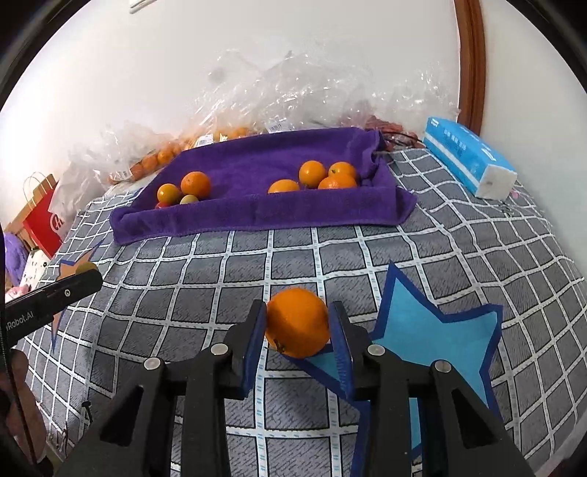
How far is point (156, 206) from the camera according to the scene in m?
0.249

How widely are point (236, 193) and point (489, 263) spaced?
300 millimetres

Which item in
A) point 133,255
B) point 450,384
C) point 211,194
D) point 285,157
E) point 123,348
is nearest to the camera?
point 450,384

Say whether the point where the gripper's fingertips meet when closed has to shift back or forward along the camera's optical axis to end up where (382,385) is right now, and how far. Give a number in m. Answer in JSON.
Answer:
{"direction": "back", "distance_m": 0.073}

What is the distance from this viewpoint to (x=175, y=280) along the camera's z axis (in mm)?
191

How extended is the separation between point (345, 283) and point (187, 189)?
0.724ft

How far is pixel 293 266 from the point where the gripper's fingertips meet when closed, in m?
0.064

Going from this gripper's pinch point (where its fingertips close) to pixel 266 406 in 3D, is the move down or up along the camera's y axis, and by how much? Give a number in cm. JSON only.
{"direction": "down", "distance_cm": 5.5}

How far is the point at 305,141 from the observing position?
34.7 cm

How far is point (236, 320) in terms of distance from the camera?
159 millimetres

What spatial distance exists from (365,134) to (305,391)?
0.297 metres

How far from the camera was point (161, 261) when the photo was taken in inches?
8.29

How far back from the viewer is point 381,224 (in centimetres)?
20.3

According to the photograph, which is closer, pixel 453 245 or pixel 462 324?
pixel 462 324

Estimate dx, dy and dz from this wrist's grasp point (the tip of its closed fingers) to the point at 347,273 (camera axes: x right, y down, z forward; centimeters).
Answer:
(3.8, -1.7, 4.7)

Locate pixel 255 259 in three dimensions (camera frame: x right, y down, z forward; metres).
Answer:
(-0.038, 0.008, 0.200)

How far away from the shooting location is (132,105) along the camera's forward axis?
1.280ft

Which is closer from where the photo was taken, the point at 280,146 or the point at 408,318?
the point at 408,318

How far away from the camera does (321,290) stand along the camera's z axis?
0.169 m

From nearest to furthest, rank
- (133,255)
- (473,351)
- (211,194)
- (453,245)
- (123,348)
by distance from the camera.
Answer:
(473,351)
(123,348)
(453,245)
(133,255)
(211,194)

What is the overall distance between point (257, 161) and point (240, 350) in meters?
0.325

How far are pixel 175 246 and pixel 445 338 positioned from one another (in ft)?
0.875

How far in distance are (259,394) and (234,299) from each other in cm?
7.9

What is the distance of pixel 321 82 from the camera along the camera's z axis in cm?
29.6

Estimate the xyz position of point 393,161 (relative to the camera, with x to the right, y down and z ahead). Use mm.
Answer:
(143, -132, 301)

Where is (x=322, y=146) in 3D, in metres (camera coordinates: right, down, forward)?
(0.041, -0.170, 0.343)

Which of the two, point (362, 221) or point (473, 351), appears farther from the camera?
point (362, 221)
